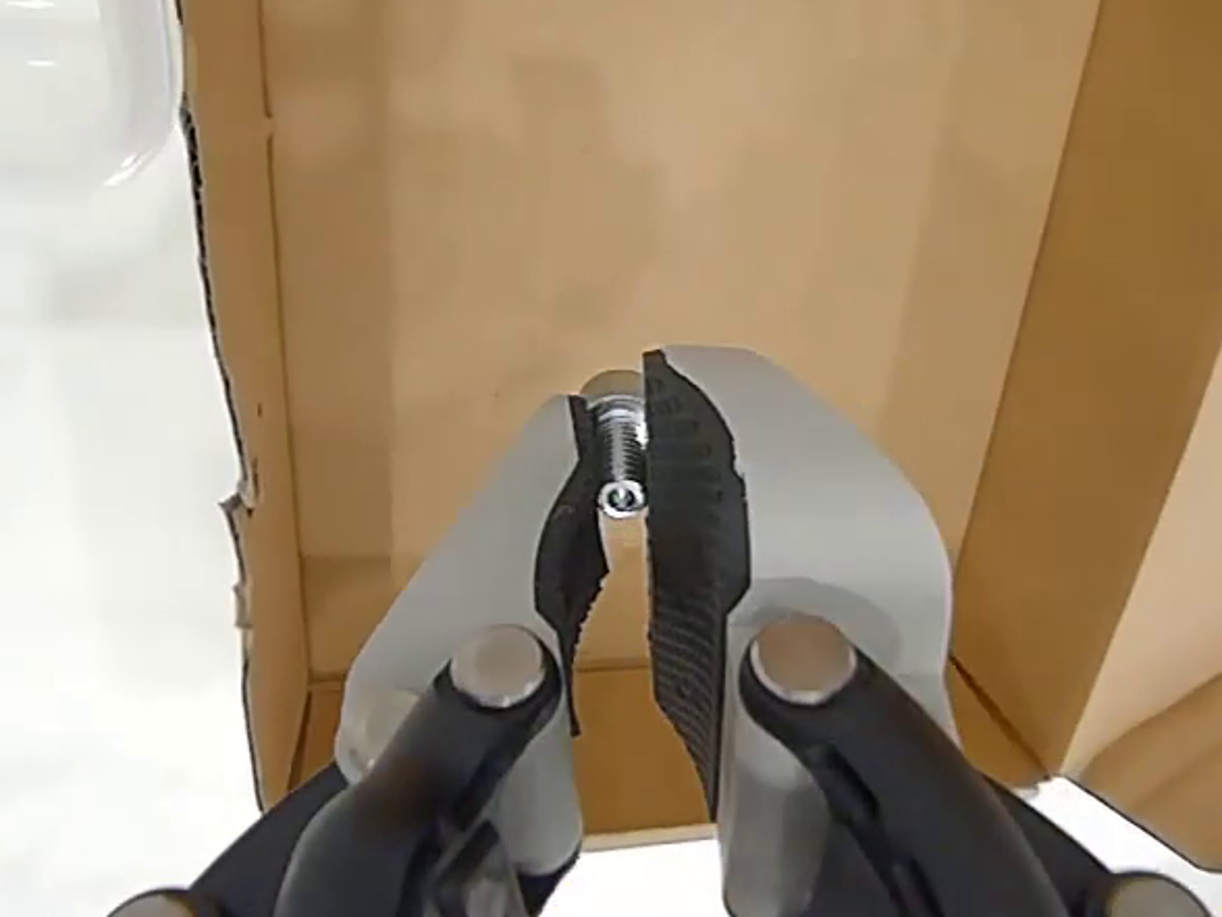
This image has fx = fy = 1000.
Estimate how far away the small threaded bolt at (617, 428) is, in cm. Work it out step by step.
Actual size ≈ 1.9 cm
Opposite edges: (609, 373), (632, 517)
Size in pixels = sqrt((632 - 609)^2 + (517 - 373)^2) = 146 px
Distance from the camera = focal length * actual size / size in pixels = 1000 * 1.9 / 146 = 13.0 cm
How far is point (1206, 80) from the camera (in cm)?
22.5
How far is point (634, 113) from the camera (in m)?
0.240
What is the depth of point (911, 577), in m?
0.098
